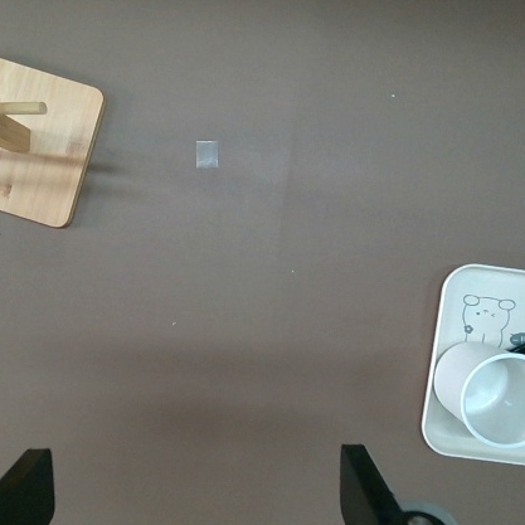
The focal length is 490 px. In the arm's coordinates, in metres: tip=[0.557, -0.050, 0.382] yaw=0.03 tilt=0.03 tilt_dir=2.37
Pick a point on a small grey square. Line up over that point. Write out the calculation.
Small grey square: pixel (205, 147)
Where the gripper would land: (229, 306)
Offset right in the picture ≈ -0.022 m
Offset up in the picture ≈ 0.177 m
Picture right, in the arm's axes = (cos(yaw), sin(yaw)) = (cos(0.03), sin(0.03)) = (1.000, 0.030)
Picture up, in the arm's axes = (-sin(yaw), cos(yaw)) = (-0.030, 1.000)
Move = offset right × picture right + offset up × picture up = -0.022 × (1.000, 0.030) + 0.177 × (-0.030, 1.000) = (-0.027, 0.176) m
Target = tip + move = (0.557, -0.050) + (-0.027, 0.176) = (0.530, 0.126) m
Length of the move = √((-0.027)² + 0.176²) = 0.178 m
Lined up before moving (within 0.02 m)? 0.178 ≥ 0.02, so no
